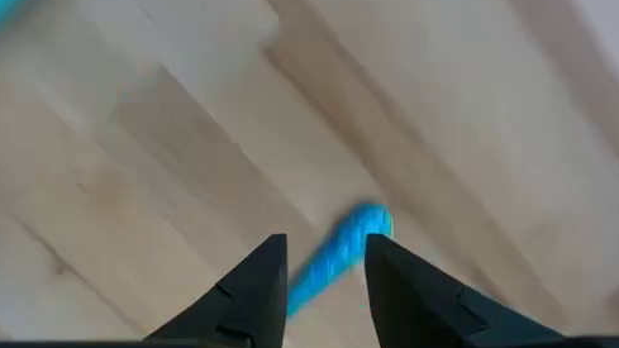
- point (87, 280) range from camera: 17.3 cm
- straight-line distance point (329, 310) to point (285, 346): 2.7 cm
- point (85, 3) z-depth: 14.8 cm
